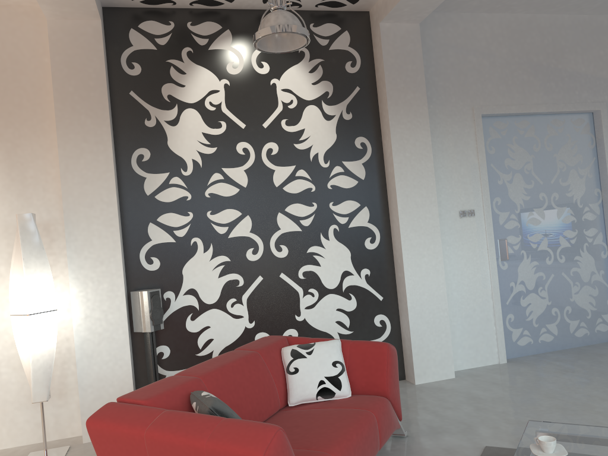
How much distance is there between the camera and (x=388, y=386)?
3.30 m

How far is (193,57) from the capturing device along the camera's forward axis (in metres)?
4.58

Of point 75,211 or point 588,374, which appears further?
point 588,374

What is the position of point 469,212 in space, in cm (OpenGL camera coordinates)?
(163, 15, -517)

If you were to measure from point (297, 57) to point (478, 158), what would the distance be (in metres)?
2.03

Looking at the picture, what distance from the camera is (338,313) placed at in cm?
480

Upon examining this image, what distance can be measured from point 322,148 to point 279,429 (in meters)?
3.17

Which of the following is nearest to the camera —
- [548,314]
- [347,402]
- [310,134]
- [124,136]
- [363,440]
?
[363,440]

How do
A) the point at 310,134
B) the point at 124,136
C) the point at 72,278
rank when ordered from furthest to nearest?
the point at 310,134
the point at 124,136
the point at 72,278

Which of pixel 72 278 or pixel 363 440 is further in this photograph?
pixel 72 278

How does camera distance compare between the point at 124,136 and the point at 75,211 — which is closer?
the point at 75,211

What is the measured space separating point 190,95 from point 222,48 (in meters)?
0.52

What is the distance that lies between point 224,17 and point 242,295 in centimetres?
246

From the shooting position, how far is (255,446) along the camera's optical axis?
197 centimetres

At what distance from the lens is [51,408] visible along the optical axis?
4183 mm

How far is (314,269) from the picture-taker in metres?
4.76

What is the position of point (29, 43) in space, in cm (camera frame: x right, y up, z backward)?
(-222, 150, -426)

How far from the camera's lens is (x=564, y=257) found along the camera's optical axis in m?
5.53

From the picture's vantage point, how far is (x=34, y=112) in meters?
4.25

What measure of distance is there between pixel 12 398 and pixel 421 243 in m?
3.62

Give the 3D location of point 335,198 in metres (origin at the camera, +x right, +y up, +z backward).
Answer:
(0.29, 0.27, -4.84)

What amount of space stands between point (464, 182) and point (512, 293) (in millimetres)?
1252

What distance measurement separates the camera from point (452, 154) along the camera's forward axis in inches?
203
